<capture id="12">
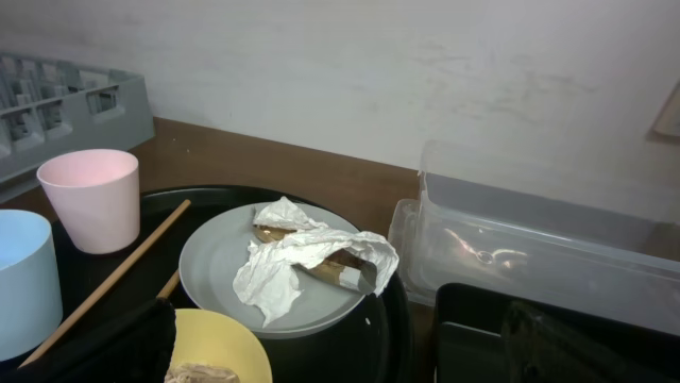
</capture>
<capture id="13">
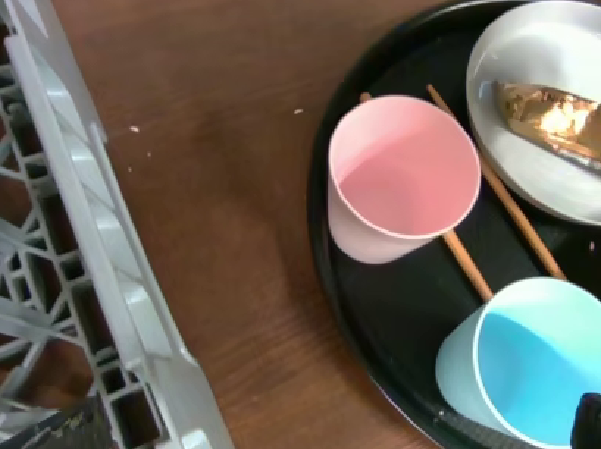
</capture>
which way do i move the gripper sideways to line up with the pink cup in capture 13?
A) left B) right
B
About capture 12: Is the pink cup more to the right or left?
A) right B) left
B
